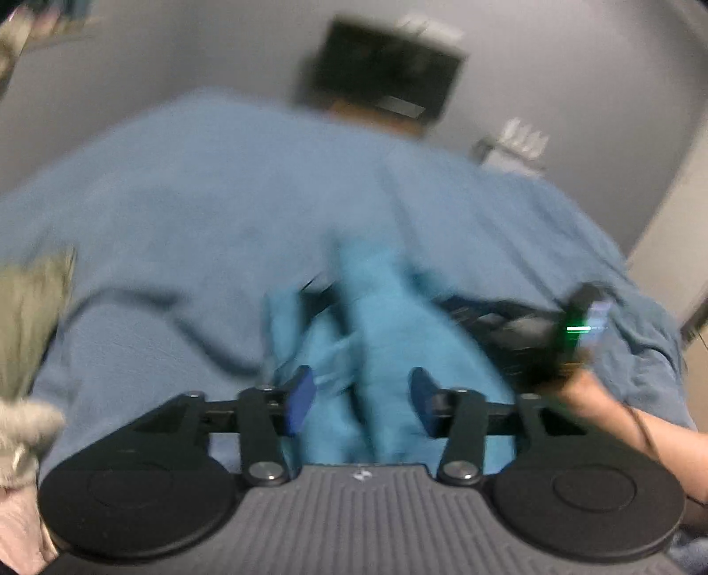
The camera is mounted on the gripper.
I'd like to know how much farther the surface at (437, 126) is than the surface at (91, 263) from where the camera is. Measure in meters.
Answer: 1.61 m
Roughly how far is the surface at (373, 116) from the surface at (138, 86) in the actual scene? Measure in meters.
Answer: 1.56 m
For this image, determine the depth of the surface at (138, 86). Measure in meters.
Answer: 1.43 m
